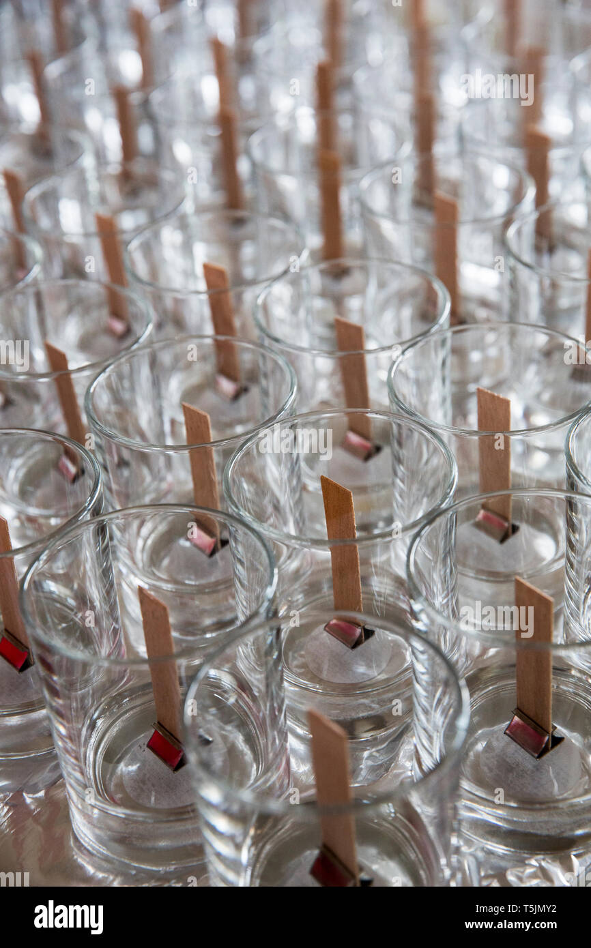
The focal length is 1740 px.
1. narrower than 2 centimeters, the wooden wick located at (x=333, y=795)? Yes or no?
yes
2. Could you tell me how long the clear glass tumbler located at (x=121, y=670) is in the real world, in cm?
10.9 centimeters
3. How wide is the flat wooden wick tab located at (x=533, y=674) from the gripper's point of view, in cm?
1.0 centimeters
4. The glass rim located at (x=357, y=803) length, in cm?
7.3 centimeters
